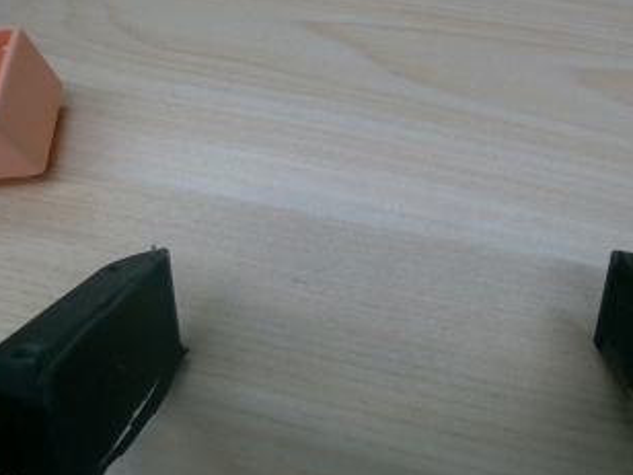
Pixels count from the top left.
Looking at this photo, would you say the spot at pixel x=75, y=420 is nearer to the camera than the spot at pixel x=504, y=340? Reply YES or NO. YES
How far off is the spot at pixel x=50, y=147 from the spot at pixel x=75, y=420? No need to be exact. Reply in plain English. That's roughly 88 mm.
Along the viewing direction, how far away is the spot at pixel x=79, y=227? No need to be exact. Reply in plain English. 115 mm.
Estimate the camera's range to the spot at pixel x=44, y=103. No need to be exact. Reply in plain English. Roughly 121 mm from the viewpoint.
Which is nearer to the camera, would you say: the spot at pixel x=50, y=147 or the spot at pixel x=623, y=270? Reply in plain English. The spot at pixel x=623, y=270, I think.
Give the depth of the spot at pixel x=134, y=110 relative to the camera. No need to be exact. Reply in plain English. 133 mm or so.
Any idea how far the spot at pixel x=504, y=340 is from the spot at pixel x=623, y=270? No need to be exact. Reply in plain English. Around 30 mm.
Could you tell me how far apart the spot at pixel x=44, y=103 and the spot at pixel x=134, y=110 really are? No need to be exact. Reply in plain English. Just about 22 mm.
